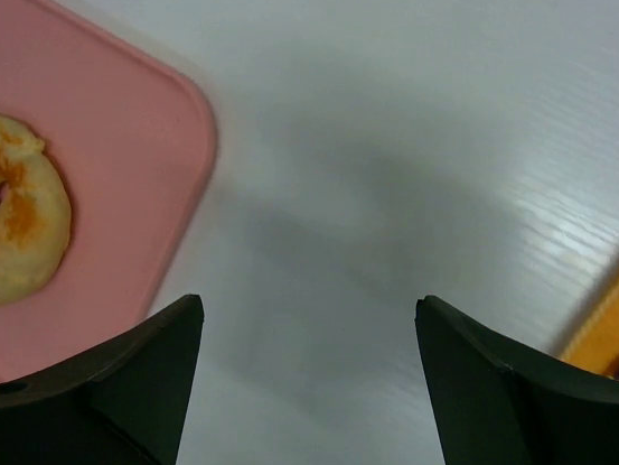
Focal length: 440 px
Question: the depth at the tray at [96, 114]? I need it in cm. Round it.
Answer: About 22 centimetres from the camera.

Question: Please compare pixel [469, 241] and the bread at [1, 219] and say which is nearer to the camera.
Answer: Pixel [469, 241] is nearer.

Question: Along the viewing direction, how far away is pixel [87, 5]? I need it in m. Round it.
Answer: The depth is 0.22 metres.

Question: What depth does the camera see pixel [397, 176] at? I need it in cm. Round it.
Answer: 18 centimetres from the camera.

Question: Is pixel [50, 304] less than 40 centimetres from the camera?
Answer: yes

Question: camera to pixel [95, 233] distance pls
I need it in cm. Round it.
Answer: Close to 23 centimetres.

